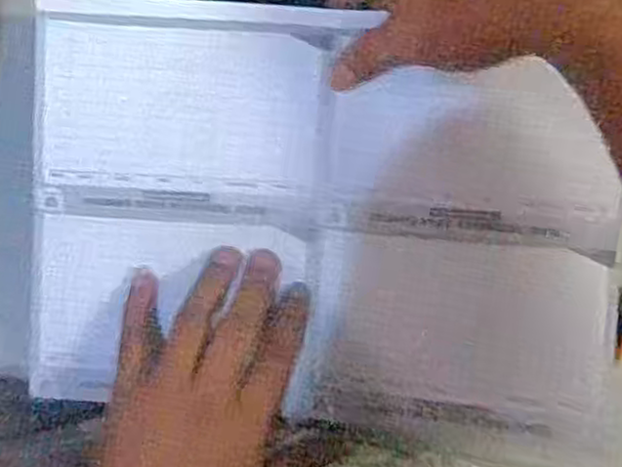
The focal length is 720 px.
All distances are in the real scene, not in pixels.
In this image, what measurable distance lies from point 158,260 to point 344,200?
0.11 meters

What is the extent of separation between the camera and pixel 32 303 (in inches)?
15.20

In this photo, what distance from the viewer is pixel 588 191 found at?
389 millimetres

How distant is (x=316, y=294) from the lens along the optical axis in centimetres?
40.2

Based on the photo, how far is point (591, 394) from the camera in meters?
0.40

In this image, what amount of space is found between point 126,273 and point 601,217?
251 mm

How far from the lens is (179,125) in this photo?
0.38 meters

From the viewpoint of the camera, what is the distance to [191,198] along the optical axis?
1.269 ft

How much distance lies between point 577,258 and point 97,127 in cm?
26.1

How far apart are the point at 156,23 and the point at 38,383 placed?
0.21 m

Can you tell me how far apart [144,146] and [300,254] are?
0.342 feet

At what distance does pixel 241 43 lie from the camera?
1.218ft

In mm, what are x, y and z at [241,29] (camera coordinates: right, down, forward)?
(-37, -107, 370)

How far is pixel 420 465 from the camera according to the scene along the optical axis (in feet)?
1.63

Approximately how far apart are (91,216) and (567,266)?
25.4 cm

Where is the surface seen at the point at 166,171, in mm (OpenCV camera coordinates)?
(-80, -34, 382)

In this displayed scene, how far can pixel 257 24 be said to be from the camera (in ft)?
1.21

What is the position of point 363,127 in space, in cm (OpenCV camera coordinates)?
(2.6, -5.7, 38.5)
